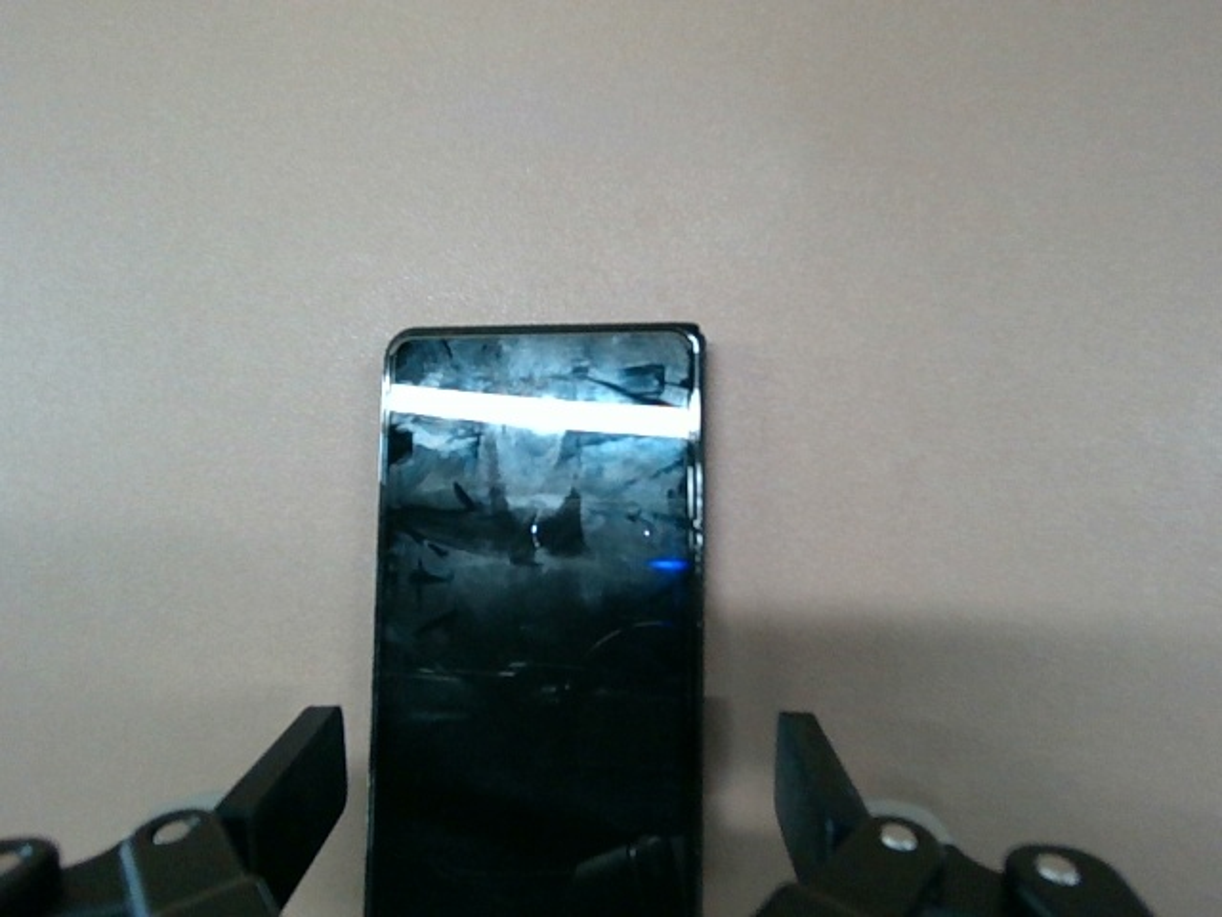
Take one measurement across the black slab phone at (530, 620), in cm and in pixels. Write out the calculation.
True size ≈ 7.0 cm
Edges: (376, 619), (699, 622)
Size in the image = √((699 - 376)² + (622 - 619)²) = 323 px
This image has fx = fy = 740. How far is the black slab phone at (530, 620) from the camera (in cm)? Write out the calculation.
Distance = focal length × true size / size in the image = 740 × 7.0 / 323 = 16.0 cm
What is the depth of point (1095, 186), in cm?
16.6
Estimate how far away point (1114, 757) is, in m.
0.158
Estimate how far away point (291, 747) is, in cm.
13.0
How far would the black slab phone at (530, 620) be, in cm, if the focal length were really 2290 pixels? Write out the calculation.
Distance = focal length × true size / size in the image = 2290 × 7.0 / 323 = 49.6 cm
